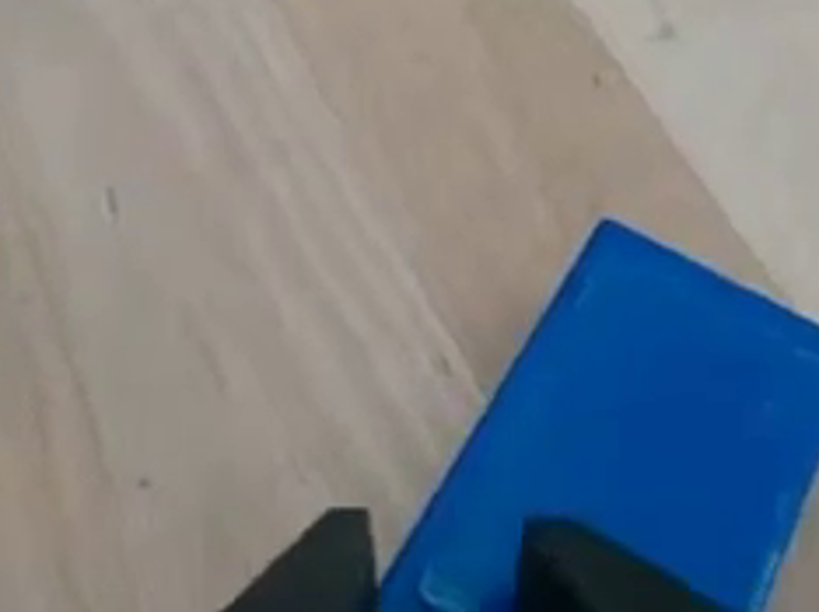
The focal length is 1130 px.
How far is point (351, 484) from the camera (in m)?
0.121
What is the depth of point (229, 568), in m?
0.114
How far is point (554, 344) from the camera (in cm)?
11.3
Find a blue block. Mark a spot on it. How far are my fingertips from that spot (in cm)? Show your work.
Where the fingertips would meet: pixel (440, 550), depth ~ 10.9 cm
Blue block: pixel (663, 410), depth ~ 11.0 cm
Ahead = object depth - fingertip depth = 11.0 - 10.9 = 0.1 cm
Right of the fingertips ~ 2.2 cm
Down from the fingertips ~ -1.3 cm
Straight-line distance = sqrt(ahead**2 + right**2 + down**2) = sqrt(0.1**2 + 2.2**2 + (-1.3)**2) = 2.6 cm
